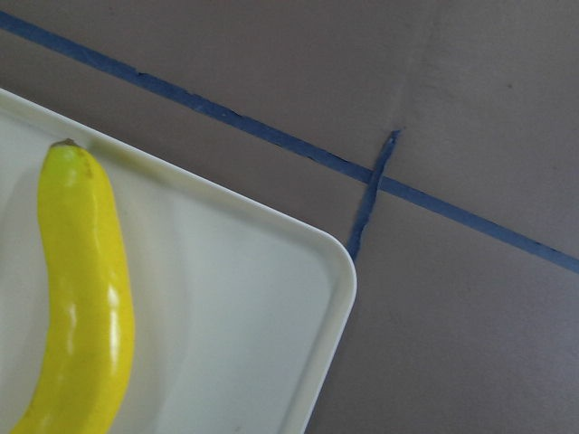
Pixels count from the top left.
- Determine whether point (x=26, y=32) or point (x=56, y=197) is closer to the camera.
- Point (x=56, y=197).
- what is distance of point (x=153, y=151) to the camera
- 25.4 cm.
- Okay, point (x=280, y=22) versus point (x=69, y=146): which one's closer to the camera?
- Point (x=69, y=146).
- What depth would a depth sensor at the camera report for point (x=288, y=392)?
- 25.4 cm.
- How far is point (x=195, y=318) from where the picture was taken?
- 24.7 cm.
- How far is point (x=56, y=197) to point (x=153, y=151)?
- 6.4 cm.
